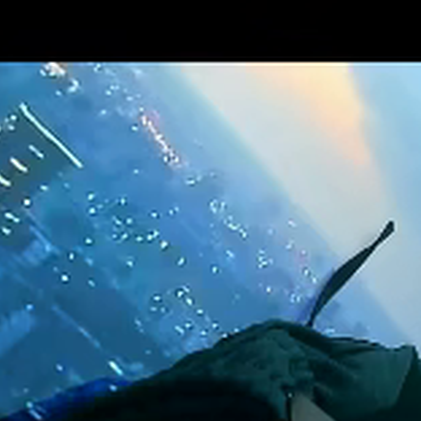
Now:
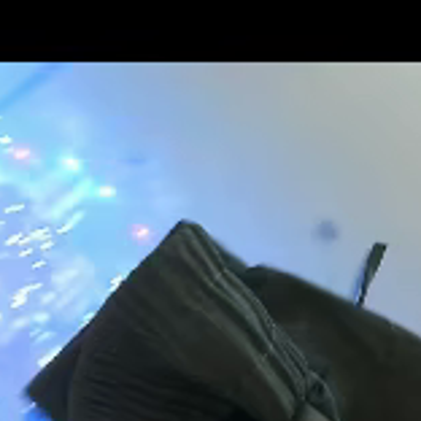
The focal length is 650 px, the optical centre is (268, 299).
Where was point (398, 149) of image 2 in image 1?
[417, 79]
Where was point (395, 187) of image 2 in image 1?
[412, 117]
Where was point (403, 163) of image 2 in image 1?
out of view
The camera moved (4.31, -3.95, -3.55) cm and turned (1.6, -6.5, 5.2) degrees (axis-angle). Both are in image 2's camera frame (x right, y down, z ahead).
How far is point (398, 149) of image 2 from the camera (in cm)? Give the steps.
Match in image 1: (417, 79)
Lens distortion: small
Without the rotation = (417, 79) rotated by (-1.6, 6.5, -5.2) degrees = (475, 76)
Parallax in x = 475 - 398 = 77 px
Pixels from centre = 475 - 268 = 207 px
Depth = (focal length × move right - pixels from centre × move ahead) / parallax = (650 × 4.31 - 207 × (-3.55)) / 77 = (2801.5 - (-734.85)) / 77 = 3536.35 / 77 = 45.9 cm
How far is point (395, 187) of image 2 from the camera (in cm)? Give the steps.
Match in image 1: (412, 117)
Lens distortion: small
Without the rotation = (412, 117) rotated by (-1.6, 6.5, -5.2) degrees = (473, 115)
Parallax in x = 473 - 395 = 78 px
Pixels from centre = 473 - 268 = 205 px
Depth = (focal length × move right - pixels from centre × move ahead) / parallax = (650 × 4.31 - 205 × (-3.55)) / 78 = (2801.5 - (-727.75)) / 78 = 3529.25 / 78 = 45.2 cm
